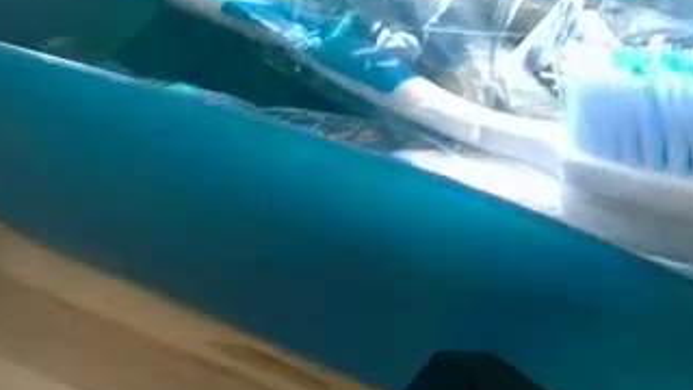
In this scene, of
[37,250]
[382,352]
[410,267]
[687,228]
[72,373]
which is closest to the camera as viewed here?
[687,228]

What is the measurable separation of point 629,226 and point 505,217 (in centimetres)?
1.5

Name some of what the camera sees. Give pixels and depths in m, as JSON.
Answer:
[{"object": "blue bin", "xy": [243, 235], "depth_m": 0.118}]

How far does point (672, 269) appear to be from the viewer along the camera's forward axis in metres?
0.079

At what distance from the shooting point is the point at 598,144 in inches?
3.33

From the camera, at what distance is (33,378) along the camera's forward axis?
15.5 cm

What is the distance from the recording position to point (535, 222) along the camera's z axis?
0.274ft

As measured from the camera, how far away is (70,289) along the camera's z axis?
0.167m

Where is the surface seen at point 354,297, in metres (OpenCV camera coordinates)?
(0.001, 0.017, 0.117)

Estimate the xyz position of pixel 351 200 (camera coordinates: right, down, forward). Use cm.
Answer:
(0.1, 0.1, 9.7)

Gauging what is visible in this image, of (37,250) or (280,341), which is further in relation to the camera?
(37,250)

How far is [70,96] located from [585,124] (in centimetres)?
7.4

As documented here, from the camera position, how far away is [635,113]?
8.1cm

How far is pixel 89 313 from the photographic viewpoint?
6.40 inches

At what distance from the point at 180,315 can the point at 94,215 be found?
34mm

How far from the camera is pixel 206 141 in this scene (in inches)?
4.03

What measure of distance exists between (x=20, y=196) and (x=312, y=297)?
6.7 centimetres

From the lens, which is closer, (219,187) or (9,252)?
(219,187)
